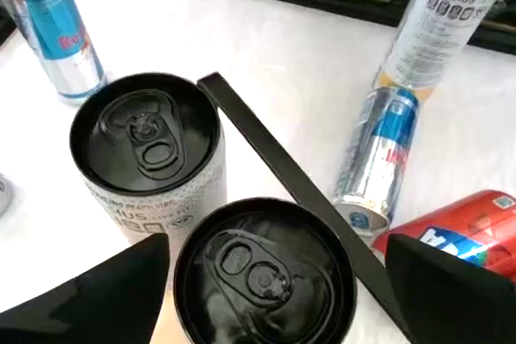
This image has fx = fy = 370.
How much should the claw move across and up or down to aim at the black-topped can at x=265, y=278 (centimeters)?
left 0.3cm, down 0.9cm
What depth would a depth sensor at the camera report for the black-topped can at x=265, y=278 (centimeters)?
around 11.1cm
